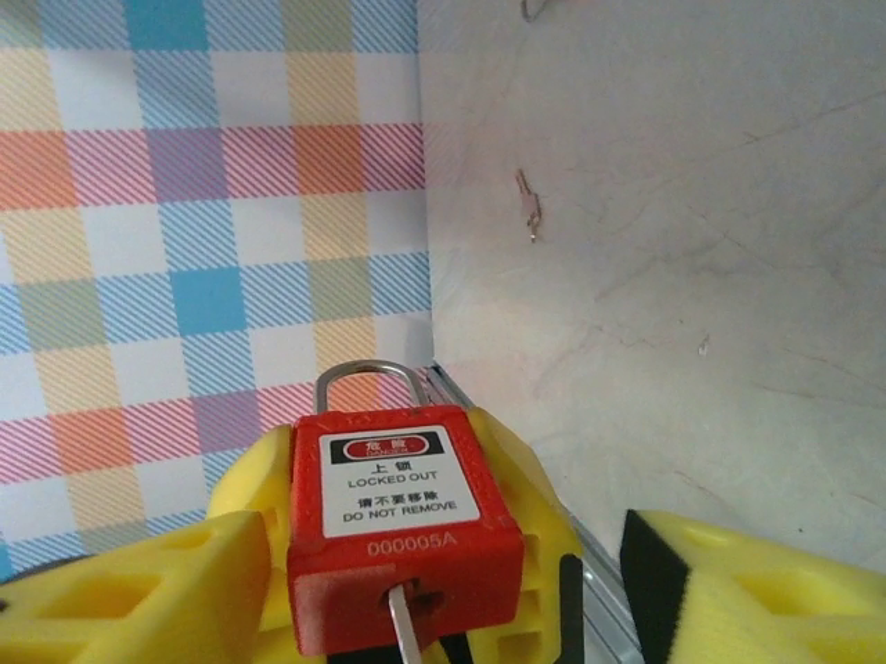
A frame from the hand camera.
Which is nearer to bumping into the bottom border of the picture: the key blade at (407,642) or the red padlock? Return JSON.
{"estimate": "the key blade"}

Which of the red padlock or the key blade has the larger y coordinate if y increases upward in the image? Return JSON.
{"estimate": "the red padlock"}

